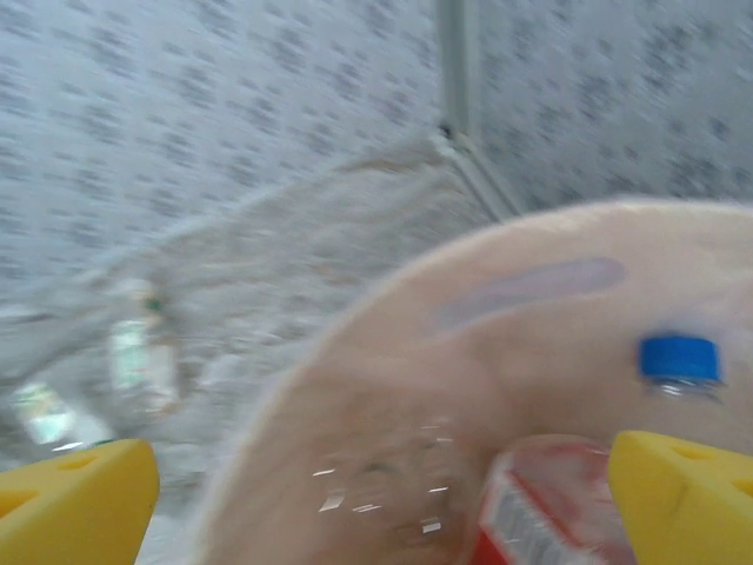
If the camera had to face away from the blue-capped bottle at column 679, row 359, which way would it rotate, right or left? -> left
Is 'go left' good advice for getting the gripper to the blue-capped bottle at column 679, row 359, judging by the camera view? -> no
